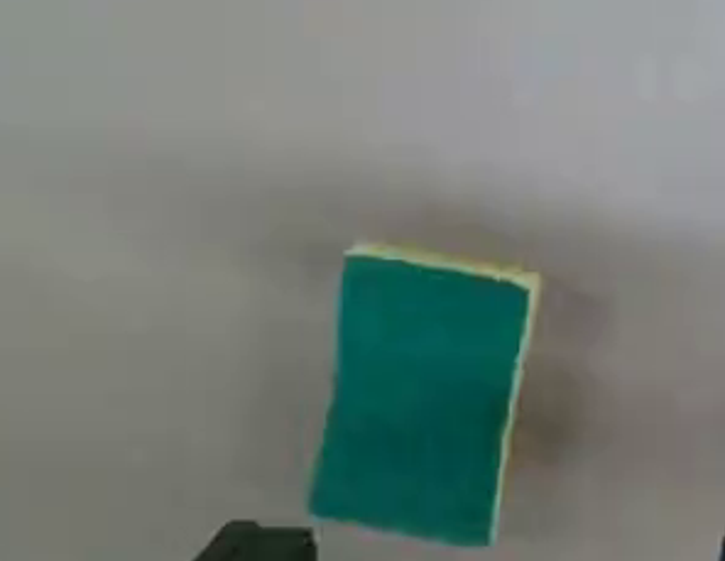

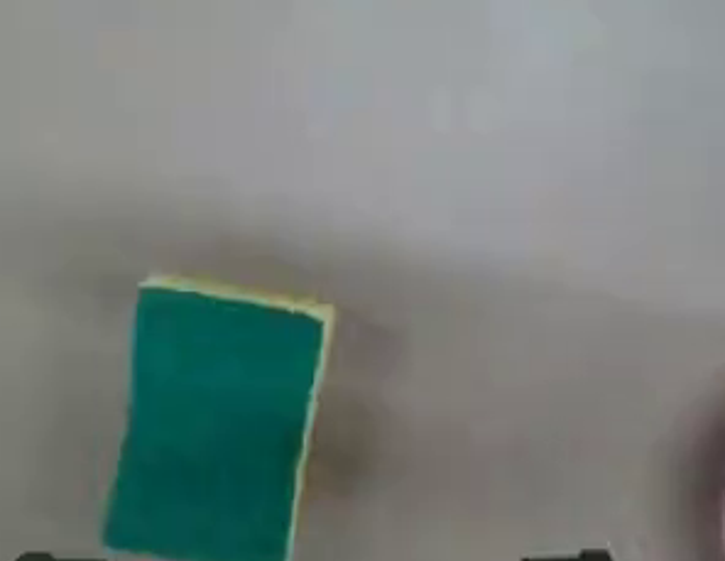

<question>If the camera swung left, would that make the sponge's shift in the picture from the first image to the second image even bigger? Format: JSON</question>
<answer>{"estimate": "no"}</answer>
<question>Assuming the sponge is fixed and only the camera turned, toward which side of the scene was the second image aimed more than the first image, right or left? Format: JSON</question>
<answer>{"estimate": "right"}</answer>
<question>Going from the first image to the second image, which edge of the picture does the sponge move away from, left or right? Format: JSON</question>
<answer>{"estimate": "right"}</answer>
